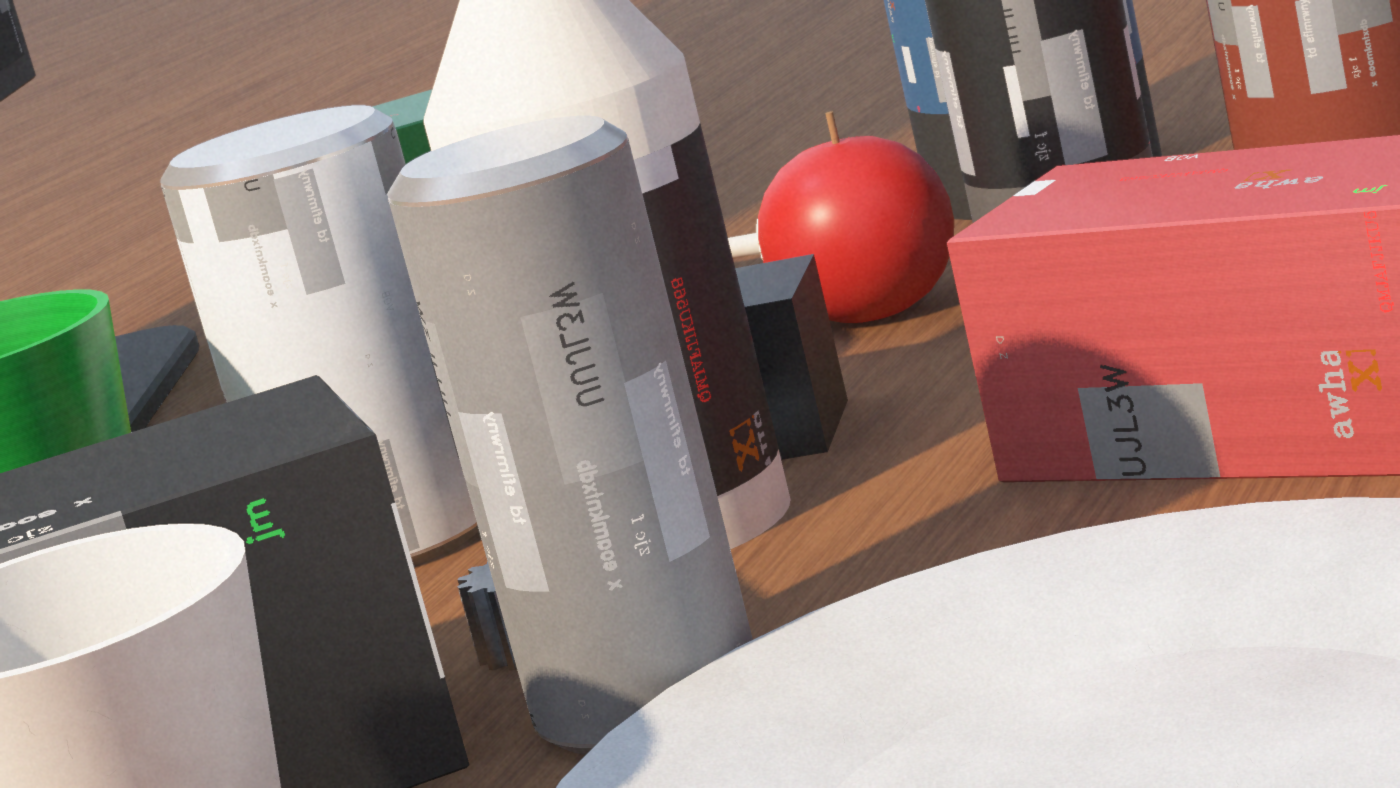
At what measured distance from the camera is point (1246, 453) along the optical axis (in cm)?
67.3

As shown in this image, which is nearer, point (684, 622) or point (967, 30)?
point (684, 622)

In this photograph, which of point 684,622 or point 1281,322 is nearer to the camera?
point 684,622

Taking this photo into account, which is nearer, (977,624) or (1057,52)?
(977,624)

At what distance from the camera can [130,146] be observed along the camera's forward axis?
65.72 inches

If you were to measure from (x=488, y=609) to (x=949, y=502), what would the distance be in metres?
0.126

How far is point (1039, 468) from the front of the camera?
707 mm

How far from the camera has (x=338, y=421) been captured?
1.999 ft

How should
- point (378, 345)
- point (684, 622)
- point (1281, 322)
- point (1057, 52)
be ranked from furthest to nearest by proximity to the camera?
1. point (1057, 52)
2. point (378, 345)
3. point (1281, 322)
4. point (684, 622)

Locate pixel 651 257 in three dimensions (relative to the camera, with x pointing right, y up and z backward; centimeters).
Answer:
(-1.0, 2.9, -58.8)

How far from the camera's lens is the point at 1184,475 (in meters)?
0.684

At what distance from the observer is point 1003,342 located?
2.293ft

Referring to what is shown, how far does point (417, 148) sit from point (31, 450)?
323 mm

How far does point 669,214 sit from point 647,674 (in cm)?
14.6

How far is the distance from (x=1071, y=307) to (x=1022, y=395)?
0.097 ft

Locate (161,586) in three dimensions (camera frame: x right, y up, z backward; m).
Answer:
(-0.109, -0.039, -0.553)

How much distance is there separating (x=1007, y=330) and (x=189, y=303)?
568 mm

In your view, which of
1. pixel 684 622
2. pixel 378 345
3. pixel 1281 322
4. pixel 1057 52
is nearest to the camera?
pixel 684 622

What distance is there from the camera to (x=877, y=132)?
1182 millimetres

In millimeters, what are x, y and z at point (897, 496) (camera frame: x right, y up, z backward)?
(52, -27, -725)

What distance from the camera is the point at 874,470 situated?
750 millimetres

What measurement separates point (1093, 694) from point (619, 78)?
210 millimetres

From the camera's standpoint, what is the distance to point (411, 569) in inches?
23.76
